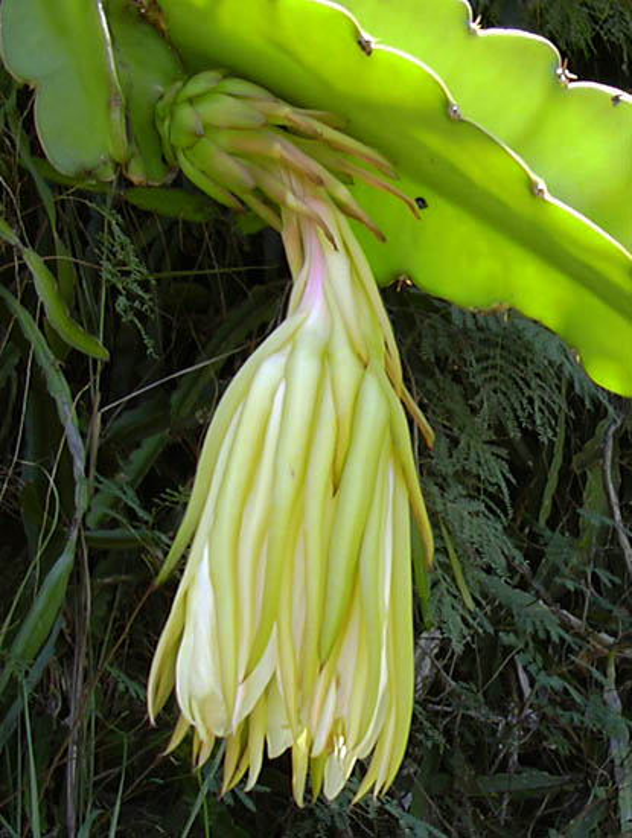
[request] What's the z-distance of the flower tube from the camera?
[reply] 649 millimetres
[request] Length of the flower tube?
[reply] 260 millimetres
